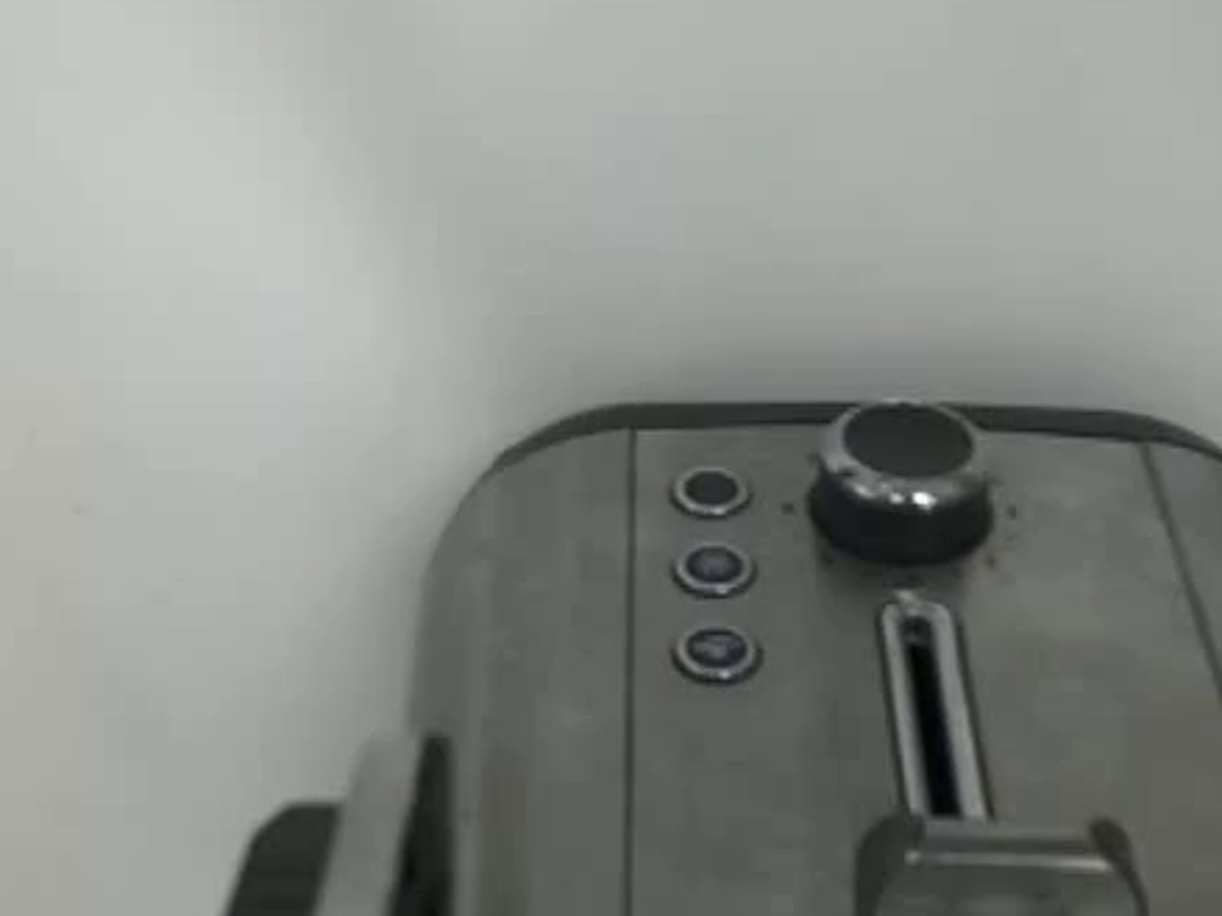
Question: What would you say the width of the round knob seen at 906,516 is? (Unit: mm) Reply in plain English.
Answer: Somewhere near 23 mm.

